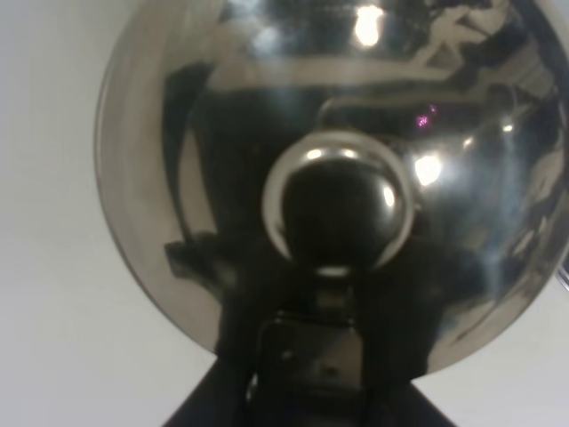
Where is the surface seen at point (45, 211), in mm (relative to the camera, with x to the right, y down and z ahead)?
(-129, 0, 296)

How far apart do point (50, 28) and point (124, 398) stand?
21.7cm

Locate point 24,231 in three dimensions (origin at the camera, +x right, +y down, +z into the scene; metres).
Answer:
(-0.138, 0.011, 0.291)

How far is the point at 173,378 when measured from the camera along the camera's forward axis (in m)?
0.350

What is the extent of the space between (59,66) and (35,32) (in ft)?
0.065

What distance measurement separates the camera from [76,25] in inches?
11.26

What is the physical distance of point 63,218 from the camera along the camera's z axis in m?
0.303

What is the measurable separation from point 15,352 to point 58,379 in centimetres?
2.9

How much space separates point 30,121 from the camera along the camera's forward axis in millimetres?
288

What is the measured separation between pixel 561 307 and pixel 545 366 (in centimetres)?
4.9

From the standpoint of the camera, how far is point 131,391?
33.6 cm

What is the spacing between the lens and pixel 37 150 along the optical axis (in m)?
0.291

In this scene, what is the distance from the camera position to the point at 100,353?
0.322 metres

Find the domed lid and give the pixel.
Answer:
[179, 178]

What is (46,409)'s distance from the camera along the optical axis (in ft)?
1.000
